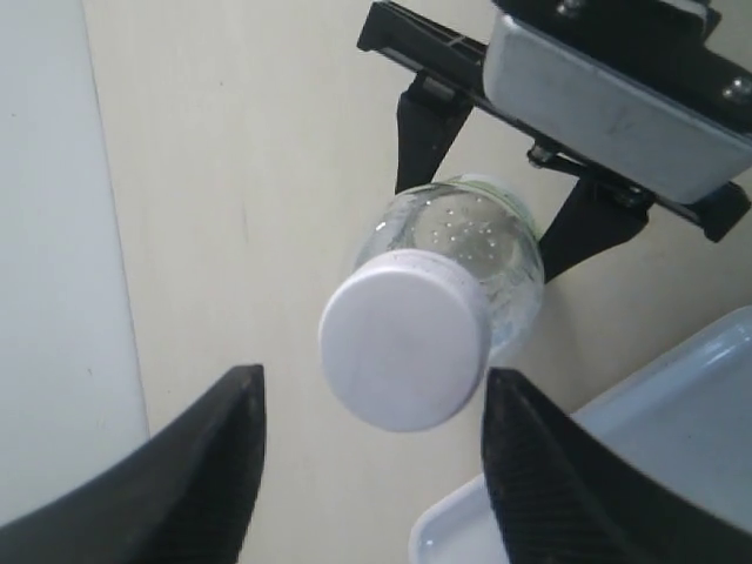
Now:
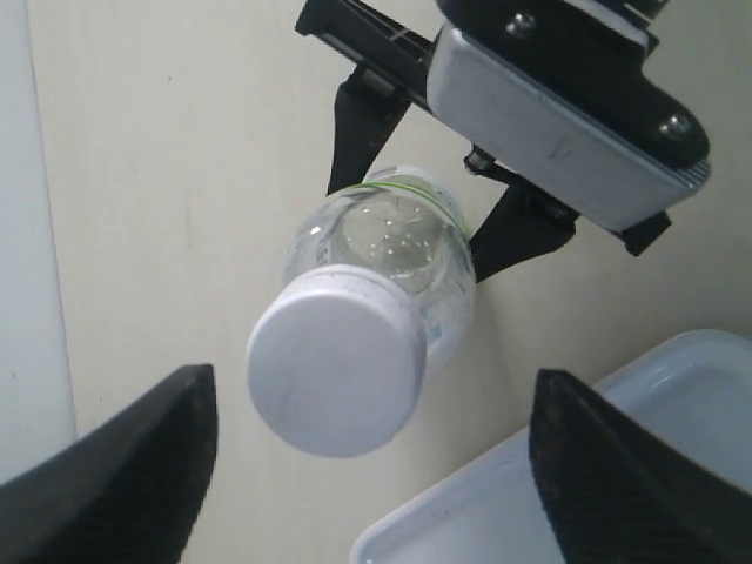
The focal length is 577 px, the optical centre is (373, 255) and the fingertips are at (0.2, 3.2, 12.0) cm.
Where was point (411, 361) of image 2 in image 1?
[475, 333]
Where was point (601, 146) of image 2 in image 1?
[661, 115]
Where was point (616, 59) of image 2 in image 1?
[670, 29]
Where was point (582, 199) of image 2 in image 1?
[649, 174]
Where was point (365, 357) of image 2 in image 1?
[430, 328]
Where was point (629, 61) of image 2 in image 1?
[685, 32]
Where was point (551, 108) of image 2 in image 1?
[607, 82]
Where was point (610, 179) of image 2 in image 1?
[673, 148]
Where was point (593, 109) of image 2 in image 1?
[651, 80]
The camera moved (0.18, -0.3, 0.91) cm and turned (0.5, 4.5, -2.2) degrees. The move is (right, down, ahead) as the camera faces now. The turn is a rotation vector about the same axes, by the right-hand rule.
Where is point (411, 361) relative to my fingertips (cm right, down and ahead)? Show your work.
Match in image 1: (475, 333)
Lens distortion: small
With the camera's turn undone = (475, 333) rotated by (-0.5, -4.5, 2.2) degrees = (426, 340)
Disparity in y = 340 - 361 = -21 px
Pixels from centre = 340 - 255 = 85 px
Depth = (focal length * move down - pixels from centre * move ahead) / disparity = (577 * (-0.3) - 85 * 0.91) / (-21) = (-173.1 - 77.35) / (-21) = -250.45 / (-21) = 11.9 cm
Right of the camera = (x - centre x) * depth / focal length = (411 - 373) * 11.9 / 577 = 0.8 cm
Down from the camera = (y - centre y) * depth / focal length = (361 - 255) * 11.9 / 577 = 2.2 cm
Offset = (right, down, depth) - fingertips = (0.8, 2.2, 11.9) - (0.2, 3.2, 12.0) = (0.6, -1.0, -0.1) cm
Would closing now pinch that exact spot? yes
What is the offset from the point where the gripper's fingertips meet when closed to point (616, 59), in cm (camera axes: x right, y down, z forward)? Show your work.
Match in image 1: (670, 29)
Lens distortion: small
With the camera's turn undone = (670, 29) rotated by (-0.5, -4.5, 2.2) degrees = (622, 53)
Disparity in x = 622 - 616 = 6 px, too small to triangulate
Depth: about 13.5 cm
Right of the camera = (x - centre x) * depth / focal length = (616 - 373) * 13.5 / 577 = 5.7 cm
Down from the camera = (y - centre y) * depth / focal length = (59 - 255) * 13.5 / 577 = -4.6 cm
Offset = (right, down, depth) - fingertips = (5.7, -4.6, 13.5) - (0.2, 3.2, 12.0) = (5.5, -7.8, 1.5) cm
Would closing now pinch that exact spot? no
